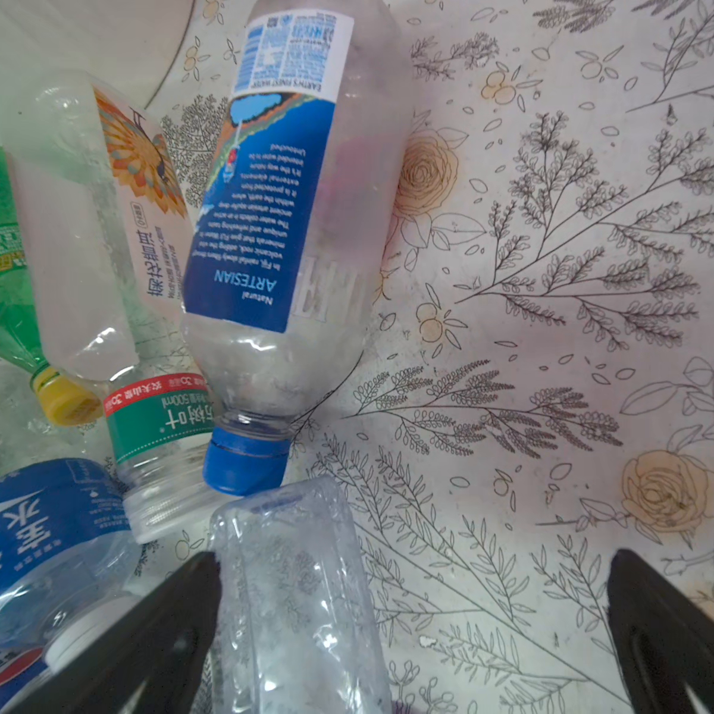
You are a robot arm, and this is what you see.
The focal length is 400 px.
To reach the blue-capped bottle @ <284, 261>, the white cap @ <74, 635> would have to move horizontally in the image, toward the right.
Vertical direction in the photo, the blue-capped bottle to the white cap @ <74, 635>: down.
